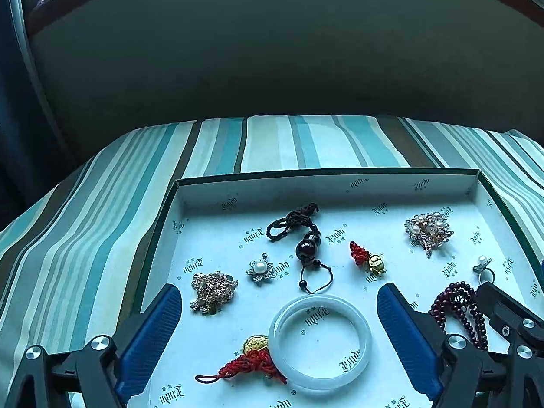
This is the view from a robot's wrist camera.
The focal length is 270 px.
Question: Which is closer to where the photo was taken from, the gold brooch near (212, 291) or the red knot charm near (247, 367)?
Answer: the red knot charm

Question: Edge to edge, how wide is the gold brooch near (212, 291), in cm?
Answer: ~2.9 cm

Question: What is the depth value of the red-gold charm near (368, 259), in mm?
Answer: ~205 mm

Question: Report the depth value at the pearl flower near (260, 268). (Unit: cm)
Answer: ~20.4 cm

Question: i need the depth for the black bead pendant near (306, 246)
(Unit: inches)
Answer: ~8.2 in

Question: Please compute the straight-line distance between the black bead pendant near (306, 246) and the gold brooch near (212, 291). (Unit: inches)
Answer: ~3.2 in

